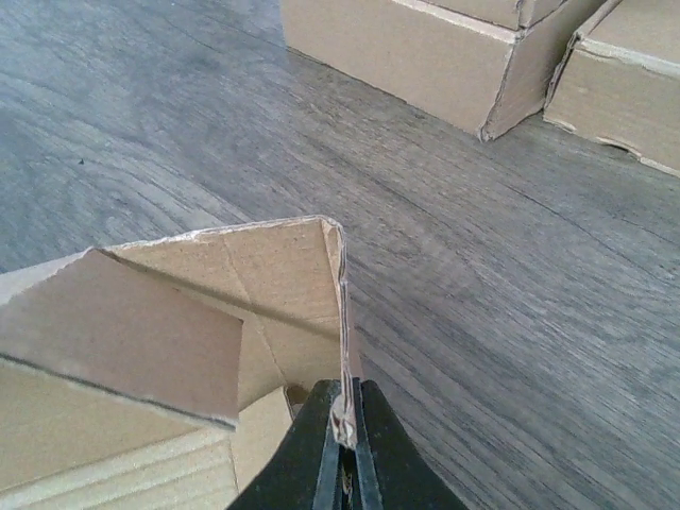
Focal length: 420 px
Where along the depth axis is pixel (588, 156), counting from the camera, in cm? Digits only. 23.8
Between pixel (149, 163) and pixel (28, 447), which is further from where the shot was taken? pixel (149, 163)
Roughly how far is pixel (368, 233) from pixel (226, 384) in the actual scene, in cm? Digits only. 13.0
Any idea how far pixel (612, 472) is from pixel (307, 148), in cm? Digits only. 21.5
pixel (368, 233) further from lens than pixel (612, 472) yes
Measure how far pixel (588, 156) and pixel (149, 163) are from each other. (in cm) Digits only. 26.2
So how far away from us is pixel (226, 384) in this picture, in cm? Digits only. 9.9
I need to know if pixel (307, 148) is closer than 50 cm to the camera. yes
